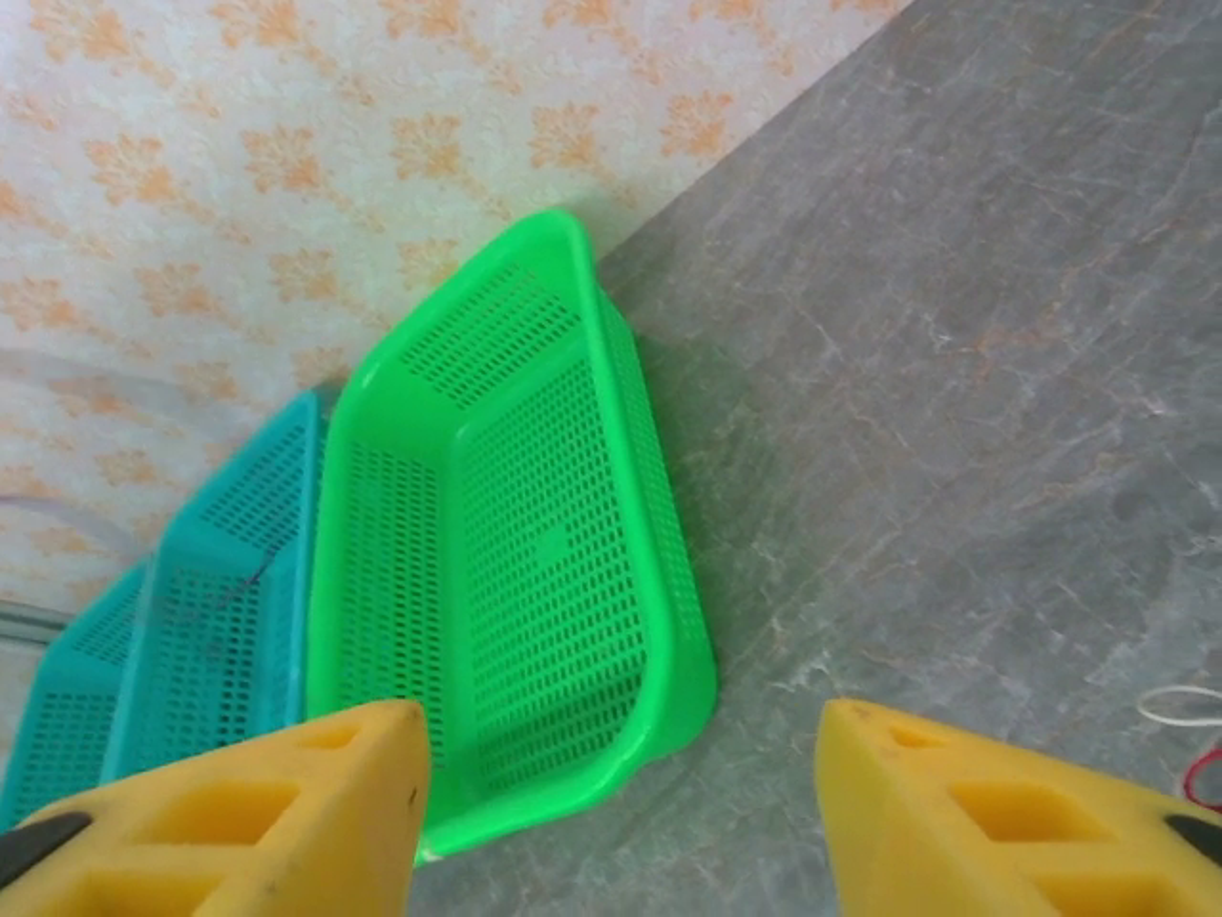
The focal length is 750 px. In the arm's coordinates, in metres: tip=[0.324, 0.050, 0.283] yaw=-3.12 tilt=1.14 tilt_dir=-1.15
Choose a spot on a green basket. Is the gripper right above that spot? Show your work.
Green basket: at (503, 572)
Where the gripper would land: (1103, 837)
Offset right in the image: about -0.316 m
Offset up in the image: about 0.179 m
Image right, in the arm's axes = (cos(yaw), sin(yaw)) = (cos(-3.12), sin(-3.12)) = (-1.000, -0.022)
Image up, in the arm's axes = (-sin(yaw), cos(yaw)) = (0.022, -1.000)
Move = offset right * image right + offset up * image up = -0.316 * (-1.000, -0.022) + 0.179 * (0.022, -1.000) = (0.320, -0.172) m
New position = tip + move = (0.324, 0.050) + (0.320, -0.172) = (0.644, -0.122) m
Distance to move = sqrt(0.320^2 + (-0.172)^2) = 0.363 m
Lined up (within 0.02 m)? 0.363 >= 0.02, so no
